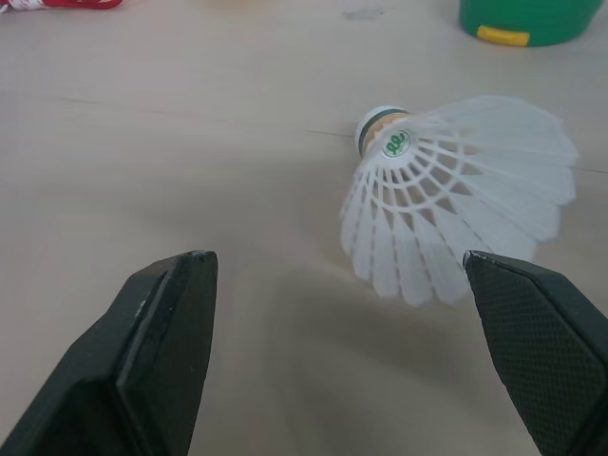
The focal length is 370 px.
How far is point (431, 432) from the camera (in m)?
0.082
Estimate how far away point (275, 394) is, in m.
0.098
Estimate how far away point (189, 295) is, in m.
0.075
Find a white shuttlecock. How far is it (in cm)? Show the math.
Position in the image: (456, 190)
Edges: (340, 211), (574, 191)
Apparent size = √((574 - 340)² + (211 - 191)²) = 235 px
Real size ≈ 8.4 cm
Depth = focal length · real size / apparent size = 370 · 8.4 / 235 = 13.2 cm
